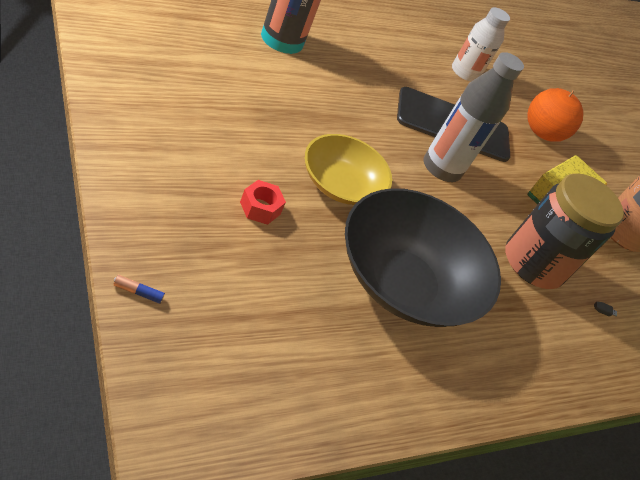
Operator: Estimate the distance between the camera and the jar at (564, 231). No need to be exact.
Robot: Around 73 centimeters.
Operator: Can you estimate how far the bottle at (481, 45) is from the surface at (581, 207)? No need to be exact.
Robot: Around 36 centimeters.
Operator: The bowl at (421, 258) is how far from the camera? No need to be exact.
Robot: Around 76 centimeters.
Operator: the depth at the bottle at (481, 45)? No need to be exact.
Robot: Around 98 centimeters.
Operator: What depth would a depth sensor at the camera report for the surface at (636, 166)? No need to be exact.
Robot: Around 103 centimeters.
Operator: How far does the camera sit from the surface at (345, 207)? No need to be exact.
Robot: Around 77 centimeters.
Operator: Along the viewing direction, how far away is the surface at (581, 207)? No need to be exact.
Robot: Around 72 centimeters.
